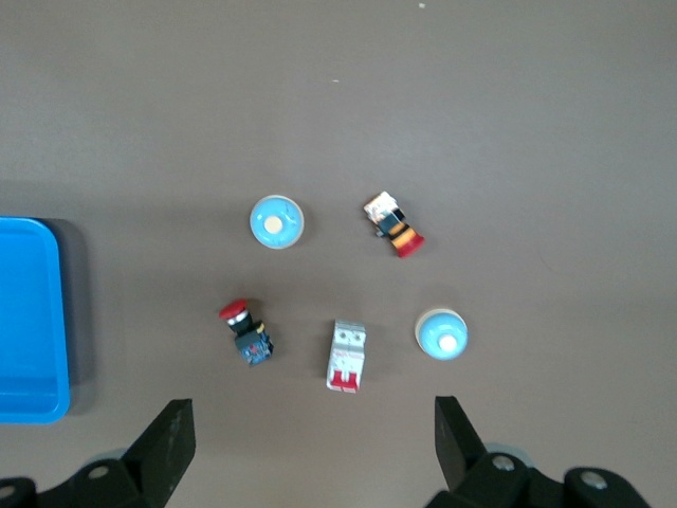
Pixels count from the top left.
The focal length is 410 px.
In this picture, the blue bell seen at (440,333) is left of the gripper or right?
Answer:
right
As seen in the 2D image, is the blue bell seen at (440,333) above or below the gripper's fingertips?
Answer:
above
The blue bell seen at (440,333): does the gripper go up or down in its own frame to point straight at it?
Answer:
down
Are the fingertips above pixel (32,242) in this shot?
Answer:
no
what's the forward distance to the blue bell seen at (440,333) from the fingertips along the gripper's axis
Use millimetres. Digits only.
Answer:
321
